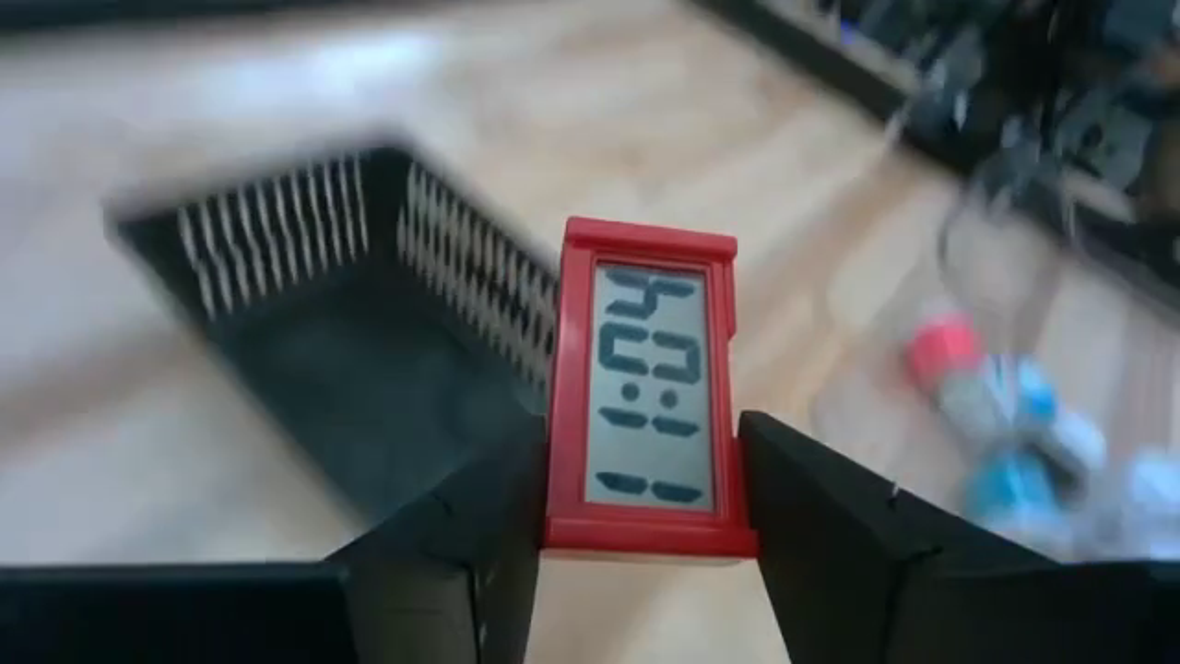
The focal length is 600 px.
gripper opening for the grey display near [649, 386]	20 millimeters.
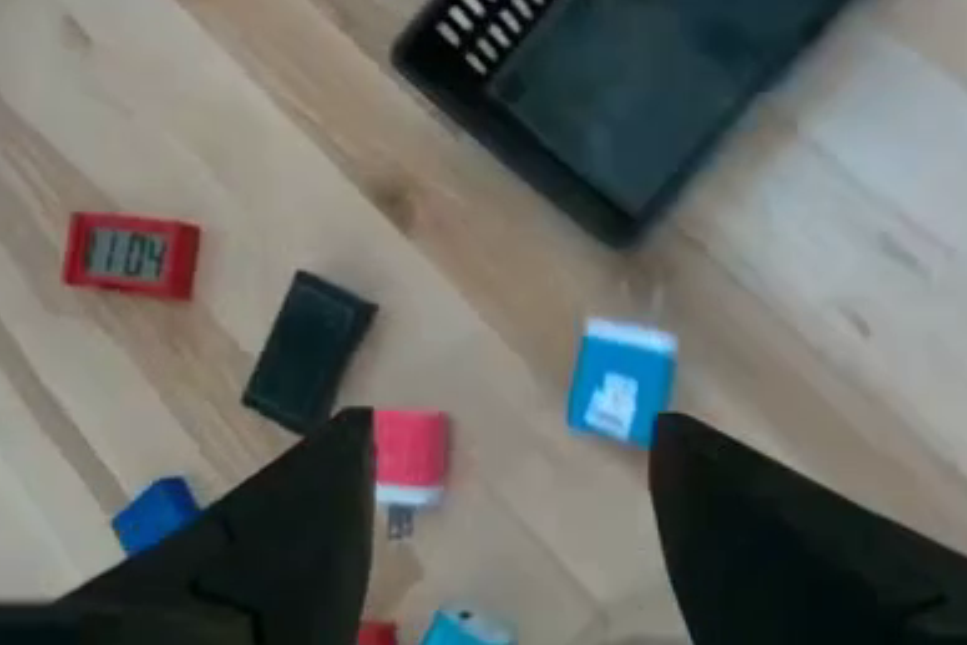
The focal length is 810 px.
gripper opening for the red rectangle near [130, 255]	34 millimeters.
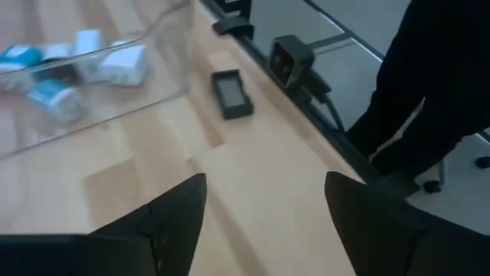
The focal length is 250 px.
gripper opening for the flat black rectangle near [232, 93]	36 millimeters.
